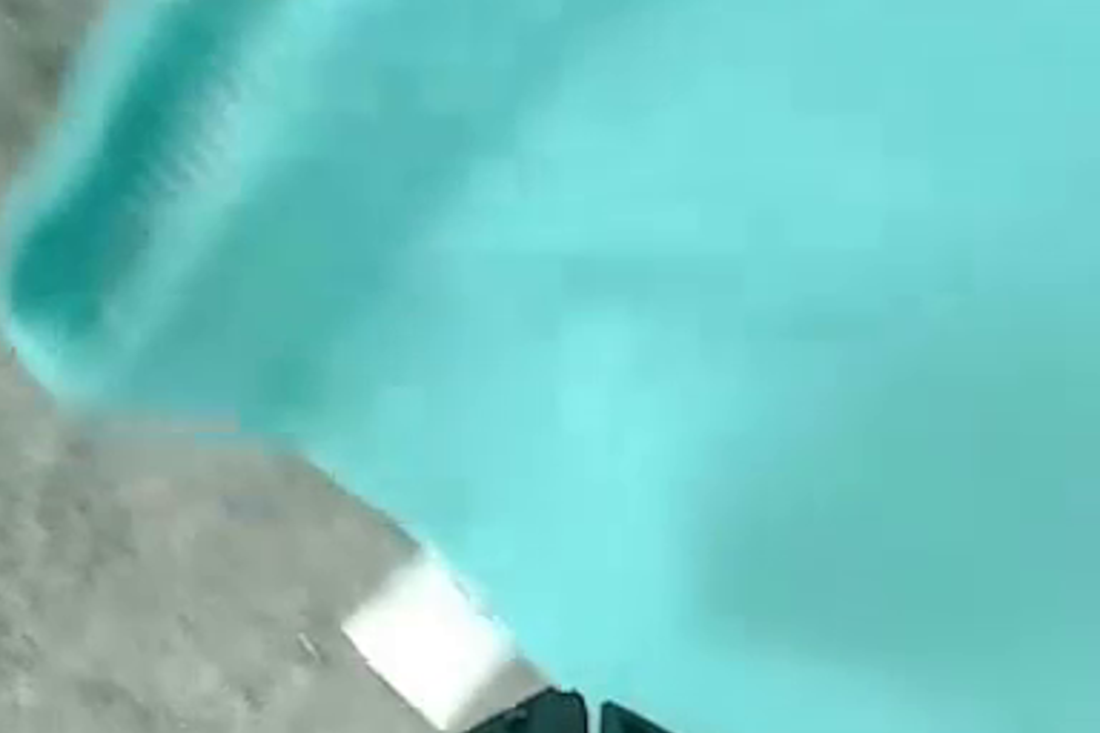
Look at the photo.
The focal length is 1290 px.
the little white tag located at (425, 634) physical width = 2 cm
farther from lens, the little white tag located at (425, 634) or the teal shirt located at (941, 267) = The little white tag
